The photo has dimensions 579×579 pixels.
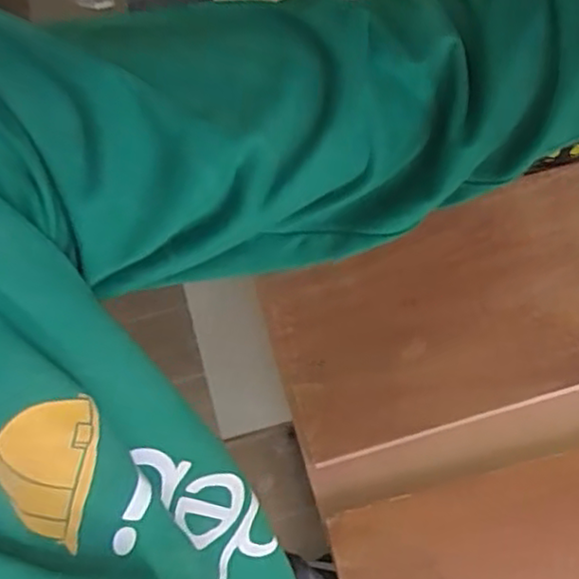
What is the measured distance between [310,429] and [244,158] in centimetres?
40.7

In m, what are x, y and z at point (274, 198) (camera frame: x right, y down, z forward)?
(-0.005, -0.036, 0.289)

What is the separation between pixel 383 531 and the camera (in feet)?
1.93

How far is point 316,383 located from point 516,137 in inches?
15.28

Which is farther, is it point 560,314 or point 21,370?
point 560,314

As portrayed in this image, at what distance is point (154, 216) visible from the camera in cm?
27.4

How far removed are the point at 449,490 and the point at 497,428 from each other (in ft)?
0.26

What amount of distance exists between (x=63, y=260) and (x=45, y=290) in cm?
1.4

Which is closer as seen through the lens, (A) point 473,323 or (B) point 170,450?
(B) point 170,450

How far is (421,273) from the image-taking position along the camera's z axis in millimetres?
703

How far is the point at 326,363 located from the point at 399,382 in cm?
7.3

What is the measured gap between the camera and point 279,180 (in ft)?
0.94

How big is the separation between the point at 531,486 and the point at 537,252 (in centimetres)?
25.3

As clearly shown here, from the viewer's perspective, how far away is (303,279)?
0.72 m

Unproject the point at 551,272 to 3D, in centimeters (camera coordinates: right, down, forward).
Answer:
(27.3, -1.9, 68.9)

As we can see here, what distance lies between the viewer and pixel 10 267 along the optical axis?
0.25m

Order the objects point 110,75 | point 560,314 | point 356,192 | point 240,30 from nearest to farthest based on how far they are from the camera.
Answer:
point 110,75
point 240,30
point 356,192
point 560,314

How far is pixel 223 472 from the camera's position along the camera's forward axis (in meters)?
0.38

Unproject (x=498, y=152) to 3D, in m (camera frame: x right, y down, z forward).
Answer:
(0.098, -0.064, 0.318)

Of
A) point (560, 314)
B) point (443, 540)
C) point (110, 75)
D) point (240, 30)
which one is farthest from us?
point (560, 314)

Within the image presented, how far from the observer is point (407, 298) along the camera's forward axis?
0.69m

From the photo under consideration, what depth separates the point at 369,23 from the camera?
28.3cm

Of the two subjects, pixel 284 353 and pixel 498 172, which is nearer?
pixel 498 172
